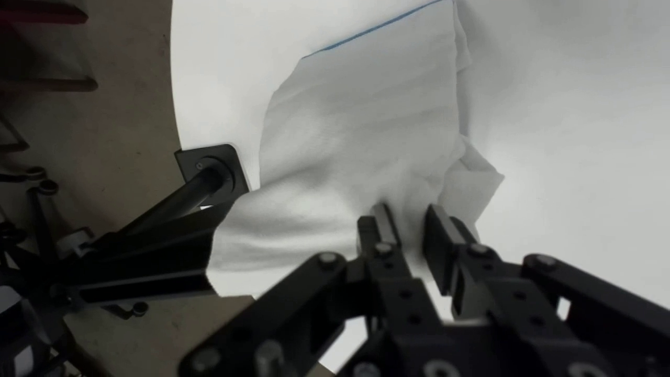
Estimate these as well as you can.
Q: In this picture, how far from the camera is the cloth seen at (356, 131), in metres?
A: Estimated at 0.207 m.
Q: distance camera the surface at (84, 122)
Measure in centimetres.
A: It's about 147.1 cm away.
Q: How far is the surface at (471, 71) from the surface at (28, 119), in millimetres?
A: Straight line: 1811 mm.
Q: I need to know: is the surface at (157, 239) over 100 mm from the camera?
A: yes
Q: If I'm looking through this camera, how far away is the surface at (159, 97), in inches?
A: Depth: 52.4 in.
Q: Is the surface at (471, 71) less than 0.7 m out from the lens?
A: yes
